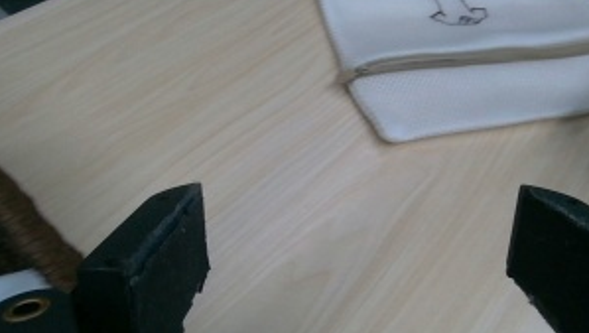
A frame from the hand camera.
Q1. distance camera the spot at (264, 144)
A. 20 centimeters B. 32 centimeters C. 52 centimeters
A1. B

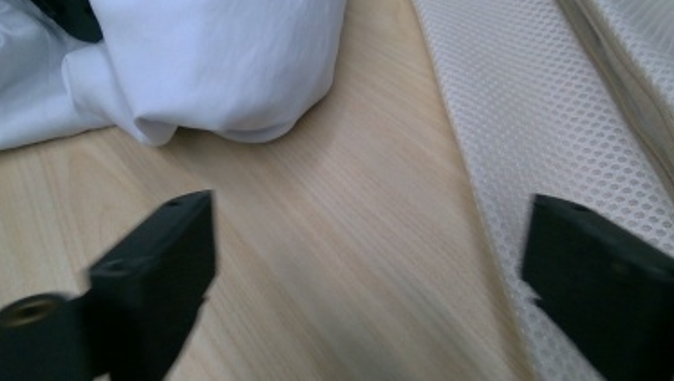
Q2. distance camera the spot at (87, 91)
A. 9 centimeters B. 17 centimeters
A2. B

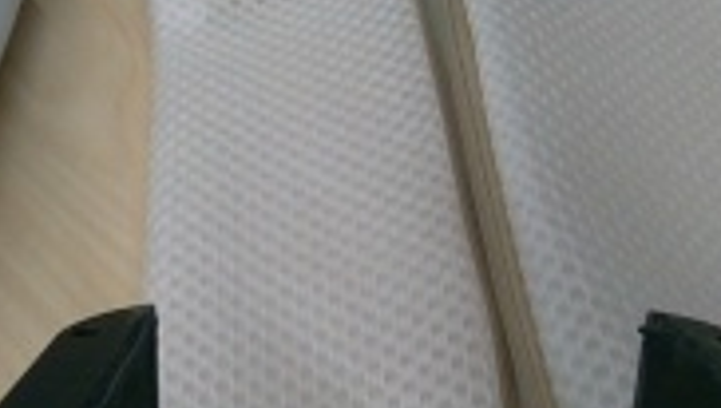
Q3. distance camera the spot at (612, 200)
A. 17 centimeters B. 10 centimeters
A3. A

